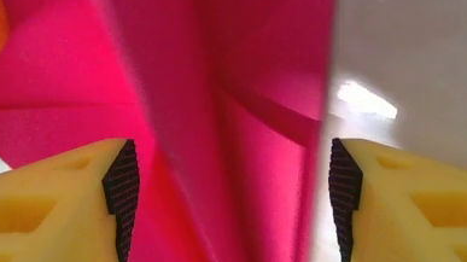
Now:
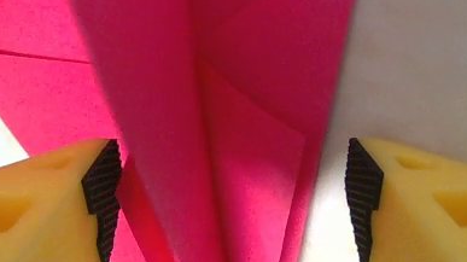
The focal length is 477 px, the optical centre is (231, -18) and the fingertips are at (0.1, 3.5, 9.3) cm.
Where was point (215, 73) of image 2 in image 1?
[225, 93]
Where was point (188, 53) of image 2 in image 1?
[201, 77]
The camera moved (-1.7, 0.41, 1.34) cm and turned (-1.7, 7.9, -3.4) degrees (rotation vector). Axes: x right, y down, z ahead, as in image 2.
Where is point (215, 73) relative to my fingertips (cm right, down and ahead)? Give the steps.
Match in image 1: (225, 93)
Lens distortion: small
Corrected for the turn = (225, 93) rotated by (1.7, -7.9, 3.4) degrees = (153, 77)
Parallax in x = 153 − 215 = -62 px
Pixels from centre = 153 − 231 = -78 px
Depth = (focal length × move right − pixels from centre × move ahead) / parallax = (477 × (-1.7) − (-78) × 1.34) / (-62) = (-810.9 − (-104.52)) / (-62) = -706.38 / (-62) = 11.4 cm
Right of the camera = (x − centre x) × depth / focal length = (215 − 231) × 11.4 / 477 = -0.4 cm
Down from the camera = (y − centre y) × depth / focal length = (73 − (-18)) × 11.4 / 477 = 2.2 cm
Offset = (right, down, depth) − fingertips = (-0.4, 2.2, 11.4) − (0.1, 3.5, 9.3) = (-0.5, -1.3, 2.1) cm
Between the fingers? no
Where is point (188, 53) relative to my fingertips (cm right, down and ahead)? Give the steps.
Match in image 1: (201, 77)
Lens distortion: small
Corrected for the turn = (201, 77) rotated by (1.7, -7.9, 3.4) degrees = (129, 60)
Parallax in x = 129 − 188 = -59 px
Pixels from centre = 129 − 231 = -102 px
Depth = (focal length × move right − pixels from centre × move ahead) / parallax = (477 × (-1.7) − (-102) × 1.34) / (-59) = (-810.9 − (-136.68)) / (-59) = -674.22 / (-59) = 11.4 cm
Right of the camera = (x − centre x) × depth / focal length = (188 − 231) × 11.4 / 477 = -1.0 cm
Down from the camera = (y − centre y) × depth / focal length = (53 − (-18)) × 11.4 / 477 = 1.7 cm
Offset = (right, down, depth) − fingertips = (-1.0, 1.7, 11.4) − (0.1, 3.5, 9.3) = (-1.1, -1.8, 2.1) cm
Between the fingers? no
